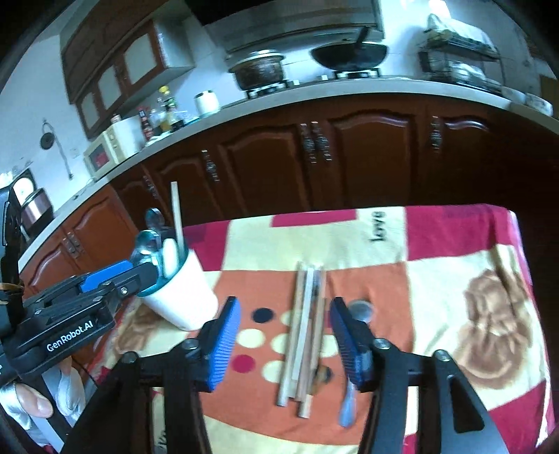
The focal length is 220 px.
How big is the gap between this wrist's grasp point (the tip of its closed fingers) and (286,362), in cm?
15.8

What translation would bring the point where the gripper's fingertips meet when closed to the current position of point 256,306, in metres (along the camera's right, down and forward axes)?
(-0.040, 0.055, 0.202)

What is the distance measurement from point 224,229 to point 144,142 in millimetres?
1298

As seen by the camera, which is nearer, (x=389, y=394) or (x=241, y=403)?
(x=389, y=394)

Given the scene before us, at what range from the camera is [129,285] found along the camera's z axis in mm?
121

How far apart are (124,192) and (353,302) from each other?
1.305m

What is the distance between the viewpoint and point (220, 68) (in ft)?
2.992

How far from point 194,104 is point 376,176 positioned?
1.213m

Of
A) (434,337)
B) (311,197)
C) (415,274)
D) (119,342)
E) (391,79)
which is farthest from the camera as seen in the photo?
(311,197)

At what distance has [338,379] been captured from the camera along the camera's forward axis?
212 mm

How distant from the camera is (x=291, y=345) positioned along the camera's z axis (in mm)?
261

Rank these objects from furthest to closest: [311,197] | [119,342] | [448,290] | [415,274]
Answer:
1. [311,197]
2. [119,342]
3. [415,274]
4. [448,290]

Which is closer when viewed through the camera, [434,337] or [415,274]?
[434,337]

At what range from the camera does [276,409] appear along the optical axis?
20.0cm

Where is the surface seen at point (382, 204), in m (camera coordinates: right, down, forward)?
(0.375, -0.165, 0.730)

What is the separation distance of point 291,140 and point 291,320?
1.933ft

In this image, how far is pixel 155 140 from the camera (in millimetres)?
857

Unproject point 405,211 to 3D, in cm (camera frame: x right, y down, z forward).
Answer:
(21.1, -6.4, 32.2)

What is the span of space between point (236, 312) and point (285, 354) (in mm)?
178

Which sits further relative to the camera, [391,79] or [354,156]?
[354,156]

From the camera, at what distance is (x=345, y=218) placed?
358 mm

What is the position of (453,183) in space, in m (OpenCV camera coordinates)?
(0.628, -0.239, 0.576)

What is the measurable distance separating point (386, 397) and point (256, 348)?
0.252m

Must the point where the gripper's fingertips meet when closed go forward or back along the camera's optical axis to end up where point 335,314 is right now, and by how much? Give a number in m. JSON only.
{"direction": "back", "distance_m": 0.023}

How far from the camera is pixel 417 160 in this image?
581 mm

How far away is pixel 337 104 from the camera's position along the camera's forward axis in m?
0.539

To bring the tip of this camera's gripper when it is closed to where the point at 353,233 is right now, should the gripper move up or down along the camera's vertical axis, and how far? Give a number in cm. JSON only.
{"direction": "up", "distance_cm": 6.1}
